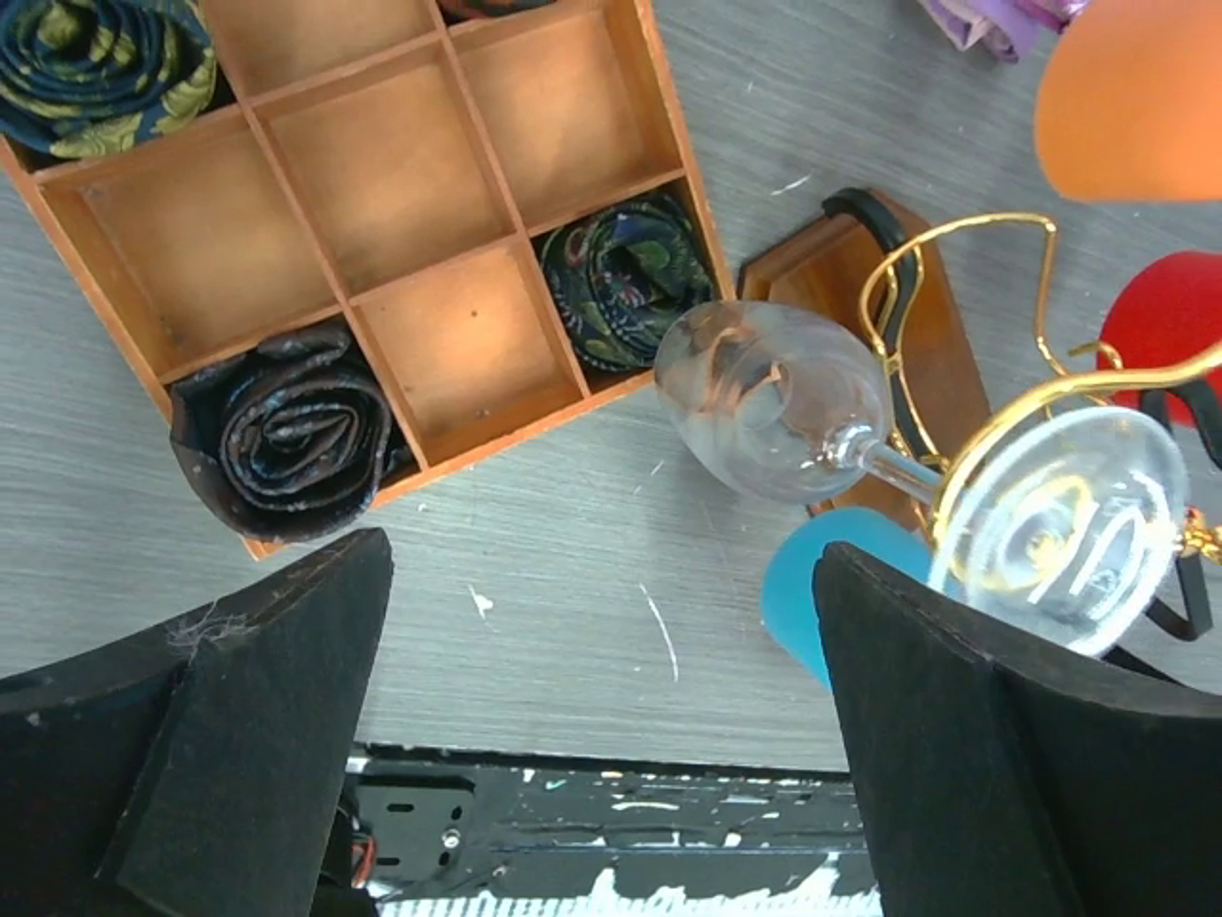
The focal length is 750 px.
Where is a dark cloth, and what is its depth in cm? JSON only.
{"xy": [287, 440], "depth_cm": 33.1}
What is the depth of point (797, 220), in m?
0.421
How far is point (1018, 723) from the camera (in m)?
0.077
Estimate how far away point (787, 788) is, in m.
0.552
